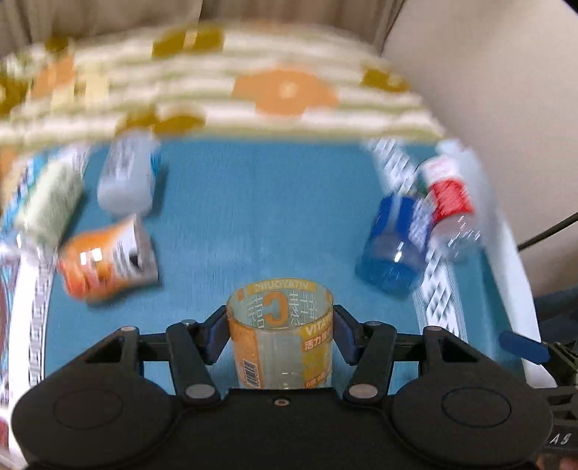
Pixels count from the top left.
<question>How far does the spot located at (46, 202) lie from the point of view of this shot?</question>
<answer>Its depth is about 19.6 centimeters.</answer>
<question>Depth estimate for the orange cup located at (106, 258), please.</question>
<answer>18.6 centimeters.</answer>
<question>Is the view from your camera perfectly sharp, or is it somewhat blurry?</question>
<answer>Somewhat blurry</answer>
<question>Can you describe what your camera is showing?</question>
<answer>A black gripper is around an orange-patterned, cup-like object over a blue surface, with several other small colourful cylindrical items lying around it and a striped, patterned fabric at the far side.</answer>
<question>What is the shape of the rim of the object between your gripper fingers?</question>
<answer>Round</answer>
